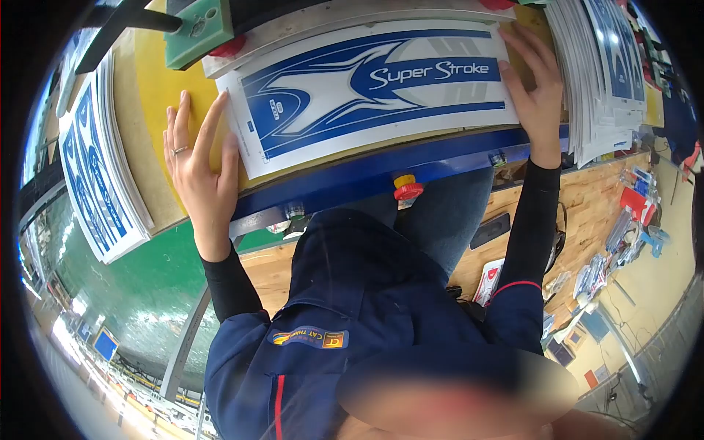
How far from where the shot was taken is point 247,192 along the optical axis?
0.762 ft

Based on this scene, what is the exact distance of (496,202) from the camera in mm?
586

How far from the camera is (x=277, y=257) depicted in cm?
59.6

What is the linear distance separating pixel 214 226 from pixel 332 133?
6.32 inches

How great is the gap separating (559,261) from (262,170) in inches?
48.24

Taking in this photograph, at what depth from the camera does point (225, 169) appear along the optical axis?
0.187 meters

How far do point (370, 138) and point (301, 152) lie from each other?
69 millimetres

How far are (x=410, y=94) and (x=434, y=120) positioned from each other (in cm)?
3.6

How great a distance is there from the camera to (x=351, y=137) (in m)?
0.206

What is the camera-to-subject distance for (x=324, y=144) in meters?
0.206

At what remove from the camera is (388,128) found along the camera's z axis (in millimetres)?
205

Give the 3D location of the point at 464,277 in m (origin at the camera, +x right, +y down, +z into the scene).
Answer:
(0.349, 0.192, 0.728)

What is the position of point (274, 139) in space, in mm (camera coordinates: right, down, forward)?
(-90, -83, 199)

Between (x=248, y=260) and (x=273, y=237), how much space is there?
2.939 ft

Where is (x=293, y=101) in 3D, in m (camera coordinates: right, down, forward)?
(-0.068, -0.115, 0.183)

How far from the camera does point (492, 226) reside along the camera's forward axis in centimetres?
60.5

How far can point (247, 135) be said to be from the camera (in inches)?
7.55

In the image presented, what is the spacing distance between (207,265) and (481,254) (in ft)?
2.425
